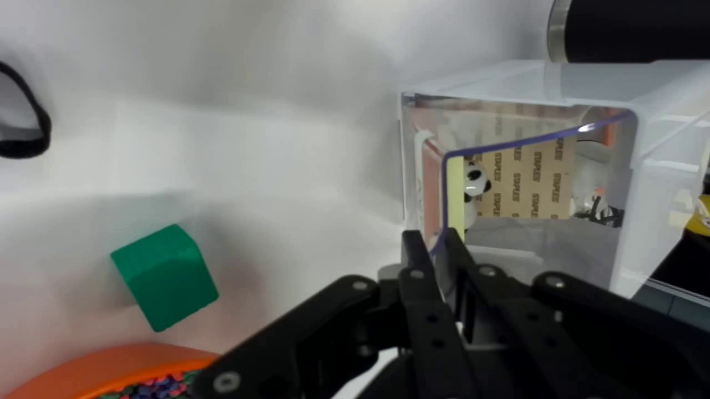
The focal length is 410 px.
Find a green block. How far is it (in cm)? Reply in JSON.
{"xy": [158, 262], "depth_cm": 16.5}
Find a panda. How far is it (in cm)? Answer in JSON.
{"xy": [477, 183], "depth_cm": 22.1}
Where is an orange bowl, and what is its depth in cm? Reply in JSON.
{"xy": [97, 374], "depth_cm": 15.1}
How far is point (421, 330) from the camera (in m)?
0.093
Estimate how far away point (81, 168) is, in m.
0.159
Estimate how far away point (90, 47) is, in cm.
15.0
